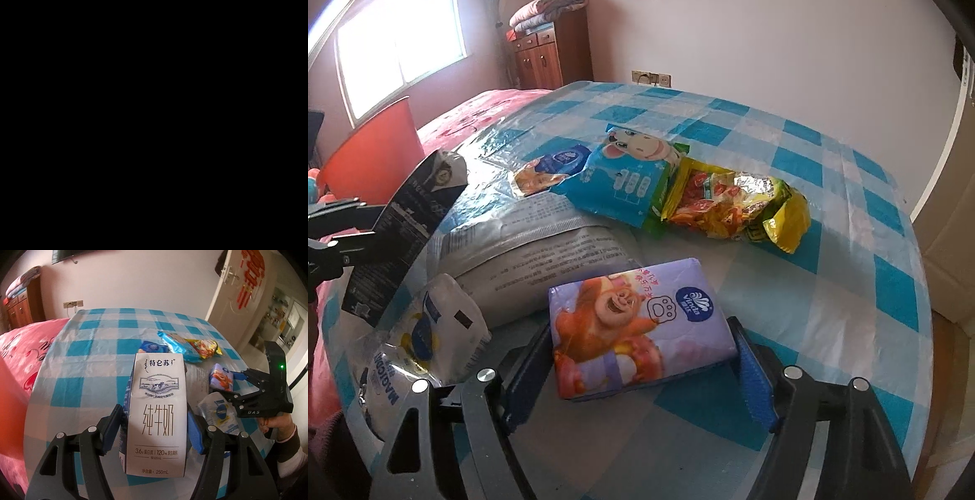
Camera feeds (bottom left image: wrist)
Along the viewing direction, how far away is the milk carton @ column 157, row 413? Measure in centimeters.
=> I'd say 9.8 centimeters.
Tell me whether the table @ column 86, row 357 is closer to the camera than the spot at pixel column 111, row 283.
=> Yes
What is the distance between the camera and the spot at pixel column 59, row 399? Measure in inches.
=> Roughly 5.5 inches from the viewpoint.
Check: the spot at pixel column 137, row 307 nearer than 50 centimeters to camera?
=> No
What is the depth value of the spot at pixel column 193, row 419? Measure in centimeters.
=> Roughly 8.6 centimeters from the viewpoint.
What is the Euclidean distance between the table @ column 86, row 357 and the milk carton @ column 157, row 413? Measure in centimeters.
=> Around 18.1 centimeters.
